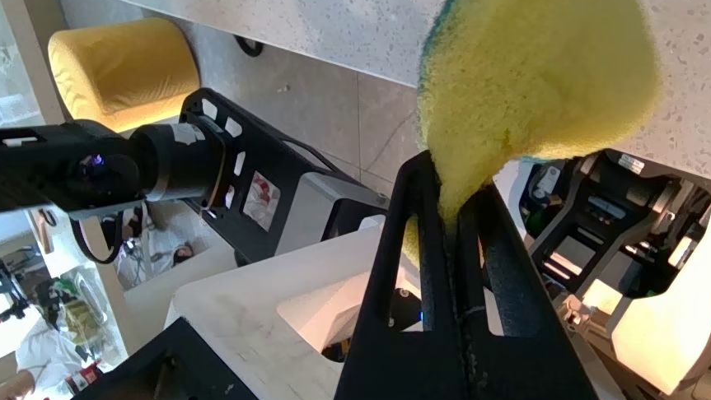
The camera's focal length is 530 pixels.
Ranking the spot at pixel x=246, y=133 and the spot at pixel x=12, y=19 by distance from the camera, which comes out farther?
The spot at pixel x=12, y=19 is the farther one.
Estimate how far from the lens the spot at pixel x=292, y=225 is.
It's about 573 millimetres away.
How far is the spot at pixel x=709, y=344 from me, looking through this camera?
It's roughly 940 millimetres from the lens.
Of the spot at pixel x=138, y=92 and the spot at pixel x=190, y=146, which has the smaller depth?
It looks like the spot at pixel x=190, y=146 is nearer.
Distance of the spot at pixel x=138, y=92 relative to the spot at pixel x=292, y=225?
About 1812 millimetres.
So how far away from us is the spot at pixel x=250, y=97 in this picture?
Its depth is about 2121 millimetres.
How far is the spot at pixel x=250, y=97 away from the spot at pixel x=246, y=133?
I'd say 1563 millimetres.
